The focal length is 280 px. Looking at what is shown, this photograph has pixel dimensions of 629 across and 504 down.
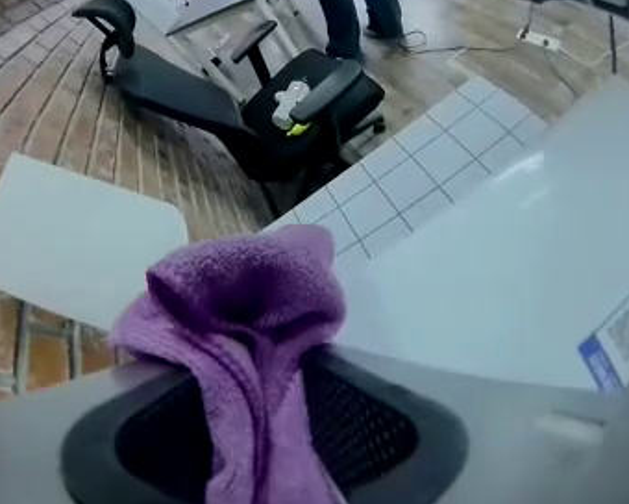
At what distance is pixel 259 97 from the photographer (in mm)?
1040

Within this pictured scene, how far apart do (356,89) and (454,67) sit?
0.81m

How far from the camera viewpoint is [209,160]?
93.6cm

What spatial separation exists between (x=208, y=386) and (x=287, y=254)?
2.13 inches

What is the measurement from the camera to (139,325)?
90mm

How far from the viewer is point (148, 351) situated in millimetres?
86

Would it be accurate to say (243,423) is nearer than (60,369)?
Yes

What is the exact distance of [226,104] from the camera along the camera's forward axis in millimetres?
837

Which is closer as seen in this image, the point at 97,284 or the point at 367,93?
the point at 97,284

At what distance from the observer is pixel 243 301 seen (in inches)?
3.93

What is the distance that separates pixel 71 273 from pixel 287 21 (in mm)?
2727

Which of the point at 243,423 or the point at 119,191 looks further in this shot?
the point at 119,191

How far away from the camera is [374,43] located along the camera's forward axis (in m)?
1.51

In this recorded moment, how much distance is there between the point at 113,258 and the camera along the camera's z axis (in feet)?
0.65

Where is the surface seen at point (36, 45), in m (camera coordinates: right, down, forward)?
(-0.628, -0.467, 0.333)

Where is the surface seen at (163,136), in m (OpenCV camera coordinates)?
(-0.445, -0.343, 0.707)

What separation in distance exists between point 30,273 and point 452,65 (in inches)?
69.52

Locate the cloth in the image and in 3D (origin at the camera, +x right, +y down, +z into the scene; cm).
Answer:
(252, 401), at (-2.1, 5.7, 10.0)
